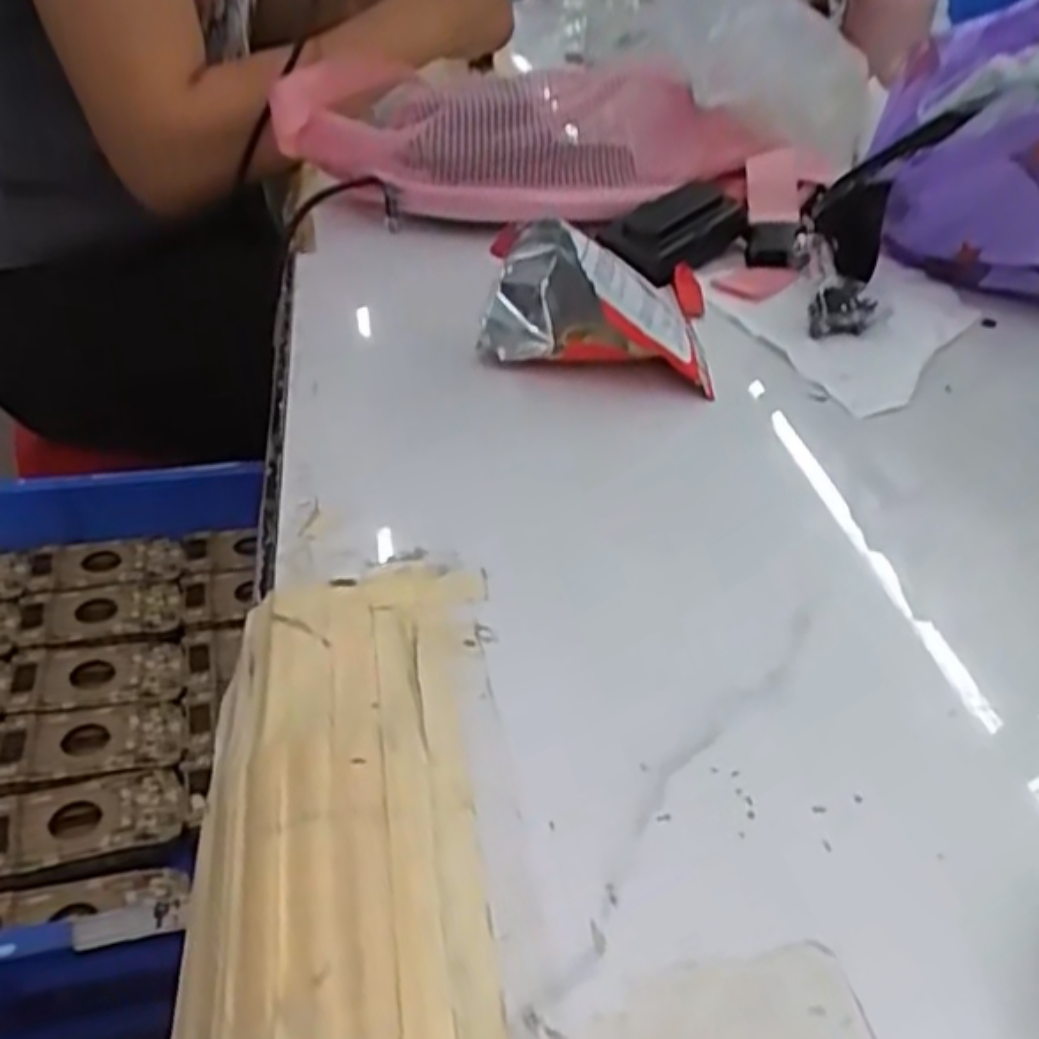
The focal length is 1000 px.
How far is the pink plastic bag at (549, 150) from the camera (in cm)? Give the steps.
Opposite edges: (273, 134), (769, 147)
True span: about 31.7 cm
Span in pixels = sqrt((769 - 273)^2 + (147 - 134)^2) = 496 px
Distance = focal length * true span / span in pixels = 1000 * 31.7 / 496 = 63.9 cm
